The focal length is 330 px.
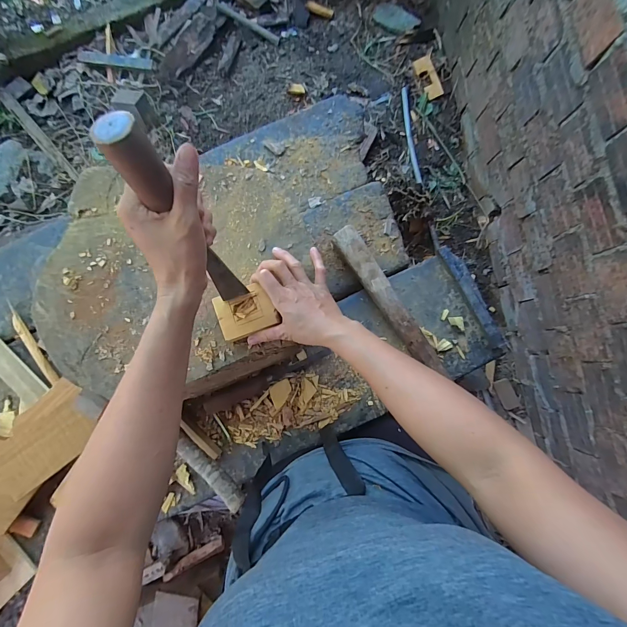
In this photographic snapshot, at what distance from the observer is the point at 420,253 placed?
1.326 meters

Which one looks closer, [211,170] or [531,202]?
[211,170]

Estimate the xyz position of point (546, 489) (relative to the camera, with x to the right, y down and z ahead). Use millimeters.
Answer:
(163, 123, 233)

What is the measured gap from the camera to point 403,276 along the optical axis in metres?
0.689

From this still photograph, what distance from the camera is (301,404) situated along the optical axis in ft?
2.143

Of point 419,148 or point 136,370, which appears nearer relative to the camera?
point 136,370

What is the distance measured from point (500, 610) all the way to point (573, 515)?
9.7cm

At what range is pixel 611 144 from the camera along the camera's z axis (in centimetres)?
77.3

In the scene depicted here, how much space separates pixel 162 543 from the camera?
3.708 feet

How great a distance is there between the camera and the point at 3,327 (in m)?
0.686

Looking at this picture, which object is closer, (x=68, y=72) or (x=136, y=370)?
(x=136, y=370)

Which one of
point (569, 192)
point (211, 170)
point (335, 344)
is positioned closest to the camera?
point (335, 344)

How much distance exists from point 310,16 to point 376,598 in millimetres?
1865

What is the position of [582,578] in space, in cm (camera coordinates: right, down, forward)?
(15.1, 14.9, 18.8)

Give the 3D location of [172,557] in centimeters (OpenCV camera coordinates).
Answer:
(-47.2, 81.6, 111.9)

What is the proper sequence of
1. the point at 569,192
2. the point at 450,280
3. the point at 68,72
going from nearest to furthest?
the point at 450,280
the point at 569,192
the point at 68,72

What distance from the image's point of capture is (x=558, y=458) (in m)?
1.069

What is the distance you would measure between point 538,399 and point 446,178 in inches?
35.63

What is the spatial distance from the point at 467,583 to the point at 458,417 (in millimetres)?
150

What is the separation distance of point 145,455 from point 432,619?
225 mm

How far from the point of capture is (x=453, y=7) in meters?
1.281

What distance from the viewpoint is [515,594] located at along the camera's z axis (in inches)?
6.42

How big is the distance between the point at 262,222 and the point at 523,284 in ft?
3.319
